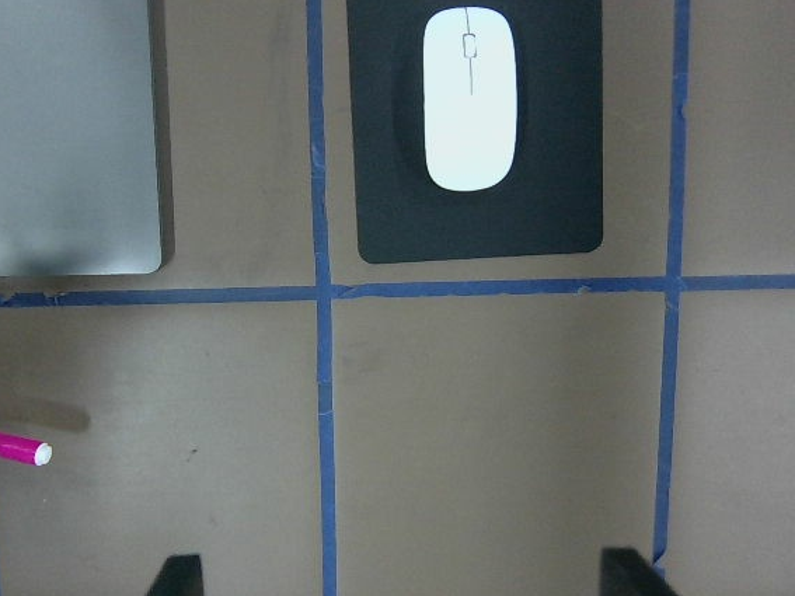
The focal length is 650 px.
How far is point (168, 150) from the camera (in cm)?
43.0
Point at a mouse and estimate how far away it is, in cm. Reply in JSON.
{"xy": [469, 39], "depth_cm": 40.1}
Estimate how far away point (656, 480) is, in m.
0.462
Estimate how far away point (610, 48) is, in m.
0.421
